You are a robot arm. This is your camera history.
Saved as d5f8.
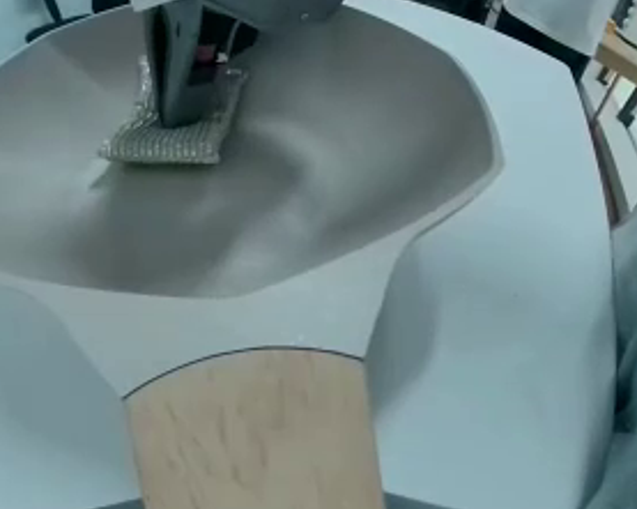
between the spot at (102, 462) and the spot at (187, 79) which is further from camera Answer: spot at (187, 79)
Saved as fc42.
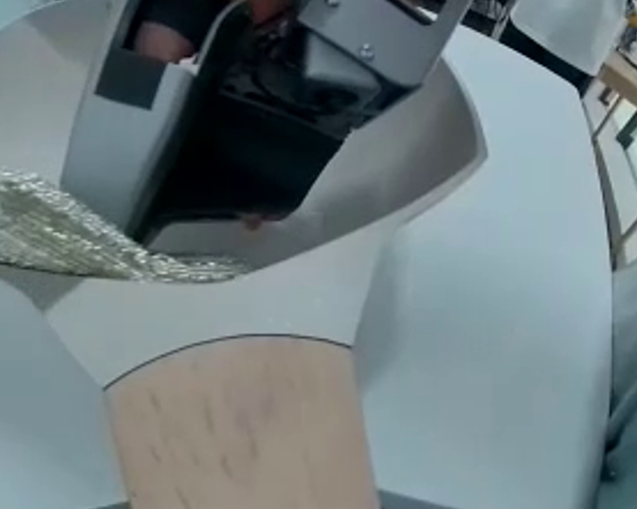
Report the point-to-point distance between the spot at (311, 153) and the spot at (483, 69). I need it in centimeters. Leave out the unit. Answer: 49.1
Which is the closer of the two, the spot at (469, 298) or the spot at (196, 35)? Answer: spot at (196, 35)
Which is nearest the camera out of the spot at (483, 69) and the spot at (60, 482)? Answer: spot at (60, 482)
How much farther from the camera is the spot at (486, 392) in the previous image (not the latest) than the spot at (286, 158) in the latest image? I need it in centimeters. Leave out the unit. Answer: 3.7
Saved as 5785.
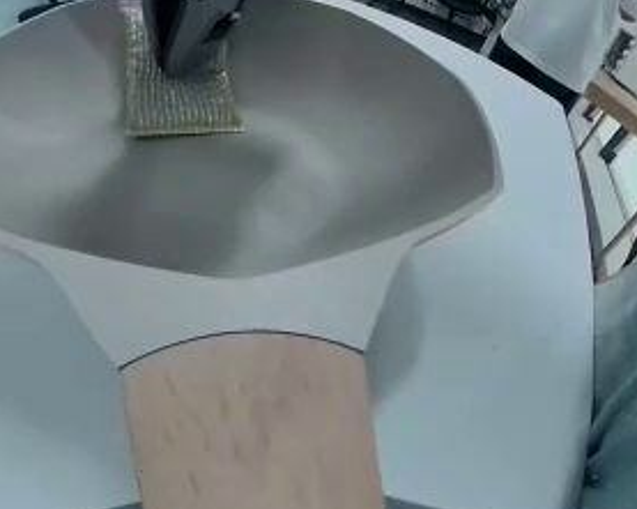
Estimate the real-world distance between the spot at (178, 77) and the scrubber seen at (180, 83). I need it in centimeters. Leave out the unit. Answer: 0.6
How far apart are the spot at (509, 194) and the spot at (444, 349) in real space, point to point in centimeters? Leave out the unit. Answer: 20.6
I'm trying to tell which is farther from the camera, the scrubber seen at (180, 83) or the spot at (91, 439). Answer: scrubber seen at (180, 83)
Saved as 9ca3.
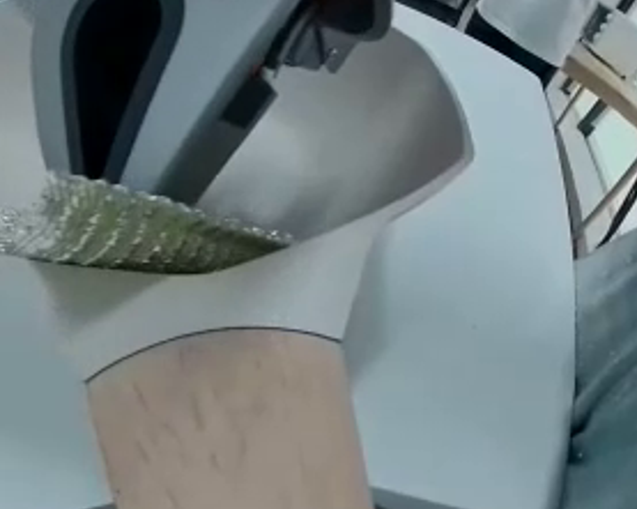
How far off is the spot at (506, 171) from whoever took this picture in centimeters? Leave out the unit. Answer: 34.4
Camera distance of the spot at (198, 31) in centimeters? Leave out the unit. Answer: 8.4
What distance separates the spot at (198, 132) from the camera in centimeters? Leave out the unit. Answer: 9.2
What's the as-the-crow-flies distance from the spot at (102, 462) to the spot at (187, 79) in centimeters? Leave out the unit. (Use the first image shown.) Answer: 22.5
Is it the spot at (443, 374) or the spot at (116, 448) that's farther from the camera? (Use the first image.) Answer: spot at (443, 374)
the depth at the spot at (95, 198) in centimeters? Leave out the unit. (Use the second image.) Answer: 9.6
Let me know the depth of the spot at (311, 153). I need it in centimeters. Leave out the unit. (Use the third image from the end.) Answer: 14.7
